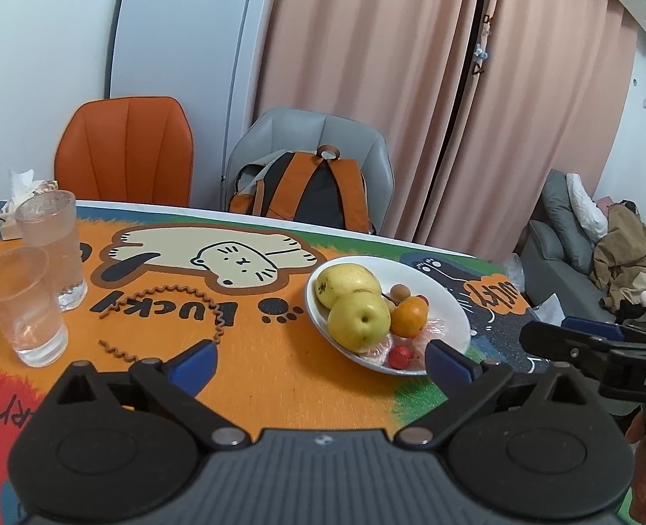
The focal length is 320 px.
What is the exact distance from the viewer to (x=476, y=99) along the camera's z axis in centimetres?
139.2

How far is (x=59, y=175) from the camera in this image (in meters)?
0.71

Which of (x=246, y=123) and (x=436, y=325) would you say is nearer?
(x=436, y=325)

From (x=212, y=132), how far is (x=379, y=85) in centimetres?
86.2

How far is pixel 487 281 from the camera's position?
559mm

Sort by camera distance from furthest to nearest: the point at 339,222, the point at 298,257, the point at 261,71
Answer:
the point at 261,71 > the point at 339,222 > the point at 298,257

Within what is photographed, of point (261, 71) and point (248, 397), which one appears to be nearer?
point (248, 397)

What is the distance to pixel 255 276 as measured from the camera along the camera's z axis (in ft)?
1.41

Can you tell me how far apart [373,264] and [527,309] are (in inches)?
12.84

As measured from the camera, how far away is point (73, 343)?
25.8 centimetres

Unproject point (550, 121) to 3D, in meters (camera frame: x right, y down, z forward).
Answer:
(1.418, -0.883, 1.484)

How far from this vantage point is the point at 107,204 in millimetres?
513

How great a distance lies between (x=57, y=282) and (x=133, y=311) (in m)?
0.10

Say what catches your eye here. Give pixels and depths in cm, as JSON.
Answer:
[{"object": "white plate", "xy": [455, 319], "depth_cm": 38.3}, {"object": "wavy brown hairband", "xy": [219, 319], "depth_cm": 34.3}]

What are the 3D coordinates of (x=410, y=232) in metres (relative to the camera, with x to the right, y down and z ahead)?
(0.506, -0.173, 1.799)

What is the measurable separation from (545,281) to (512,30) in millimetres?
1505

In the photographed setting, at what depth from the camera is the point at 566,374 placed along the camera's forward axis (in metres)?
0.07

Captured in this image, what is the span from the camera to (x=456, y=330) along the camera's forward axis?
365mm
